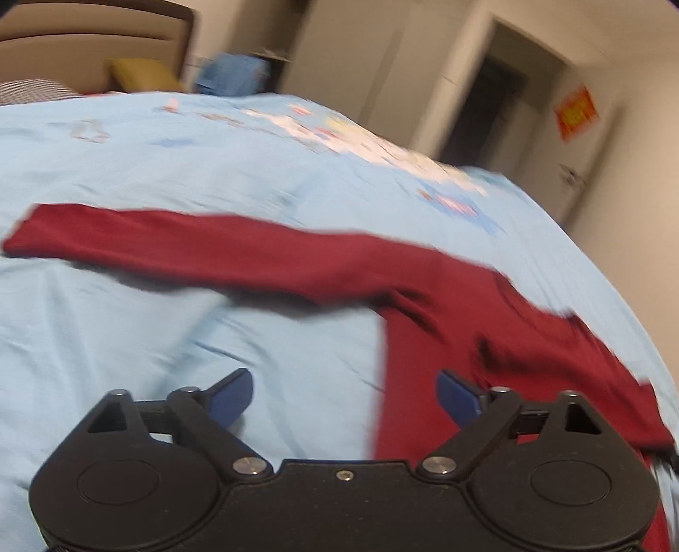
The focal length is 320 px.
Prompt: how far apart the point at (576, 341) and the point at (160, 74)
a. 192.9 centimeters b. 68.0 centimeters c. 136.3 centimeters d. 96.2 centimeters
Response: a. 192.9 centimeters

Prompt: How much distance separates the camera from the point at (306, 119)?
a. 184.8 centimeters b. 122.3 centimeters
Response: b. 122.3 centimeters

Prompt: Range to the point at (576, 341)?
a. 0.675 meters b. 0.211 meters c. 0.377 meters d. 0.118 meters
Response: c. 0.377 meters

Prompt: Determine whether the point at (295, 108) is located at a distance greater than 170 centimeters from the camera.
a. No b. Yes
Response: a. No

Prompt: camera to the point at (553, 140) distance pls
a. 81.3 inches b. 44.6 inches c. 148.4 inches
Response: a. 81.3 inches

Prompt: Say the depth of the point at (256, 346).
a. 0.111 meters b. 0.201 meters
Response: b. 0.201 meters

